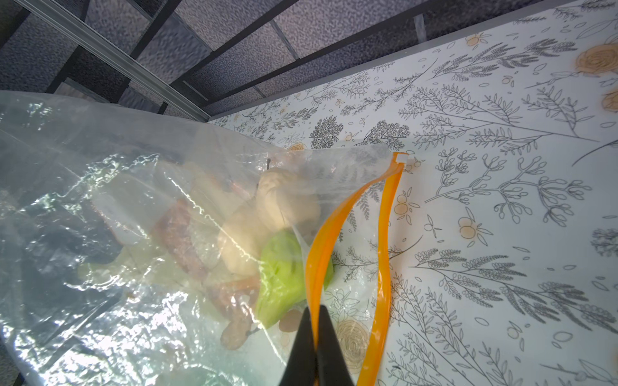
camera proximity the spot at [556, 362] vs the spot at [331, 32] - the spot at [556, 362]
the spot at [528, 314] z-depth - 15 cm
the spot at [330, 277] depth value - 24 cm
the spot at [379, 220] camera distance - 22 cm
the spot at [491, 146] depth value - 20 cm
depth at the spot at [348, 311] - 21 cm
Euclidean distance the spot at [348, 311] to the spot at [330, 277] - 4 cm
